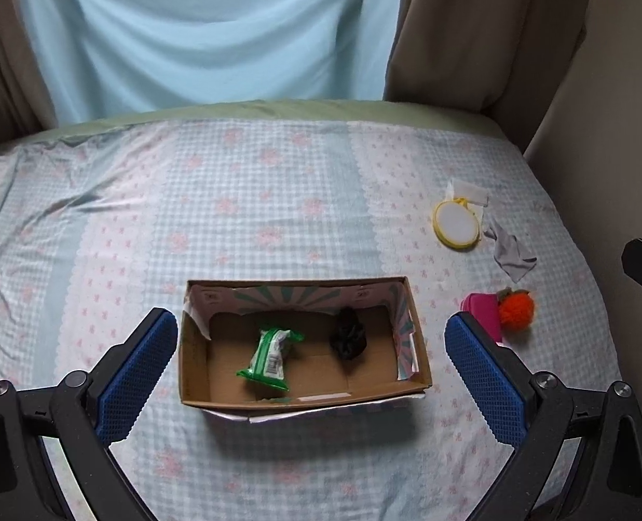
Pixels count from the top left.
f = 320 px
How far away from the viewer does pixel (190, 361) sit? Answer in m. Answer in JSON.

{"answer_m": 0.387}

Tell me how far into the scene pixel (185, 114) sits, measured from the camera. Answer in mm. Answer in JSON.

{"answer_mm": 732}

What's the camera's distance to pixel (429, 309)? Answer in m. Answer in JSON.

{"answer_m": 0.540}

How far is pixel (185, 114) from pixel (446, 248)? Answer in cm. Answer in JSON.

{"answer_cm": 72.3}

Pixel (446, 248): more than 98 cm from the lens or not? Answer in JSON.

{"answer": false}

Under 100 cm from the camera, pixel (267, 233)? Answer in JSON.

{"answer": true}

